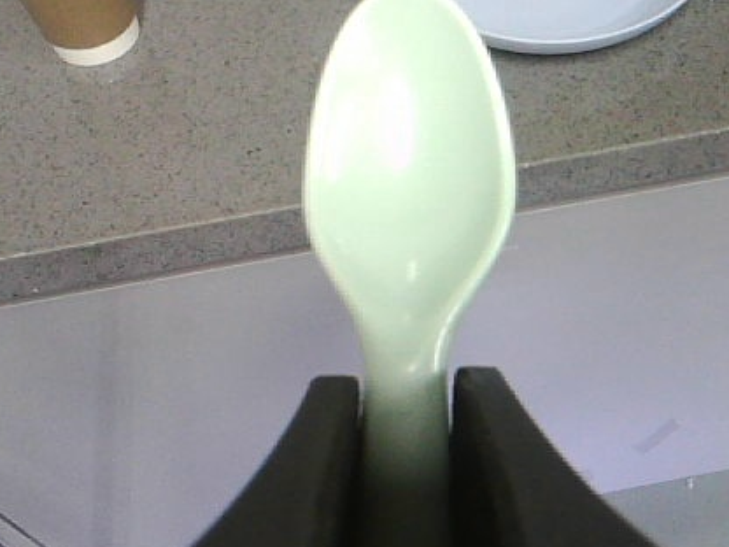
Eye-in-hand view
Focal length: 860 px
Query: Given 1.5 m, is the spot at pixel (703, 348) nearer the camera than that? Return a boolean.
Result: true
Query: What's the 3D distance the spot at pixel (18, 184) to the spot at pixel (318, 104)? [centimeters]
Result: roughly 45.1 cm
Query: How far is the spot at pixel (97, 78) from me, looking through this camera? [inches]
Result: roughly 22.6 in
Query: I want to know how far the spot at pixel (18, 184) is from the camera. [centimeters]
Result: roughly 53.8 cm
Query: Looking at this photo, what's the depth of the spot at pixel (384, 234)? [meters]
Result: roughly 0.129 m
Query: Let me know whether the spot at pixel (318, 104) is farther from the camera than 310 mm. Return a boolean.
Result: false
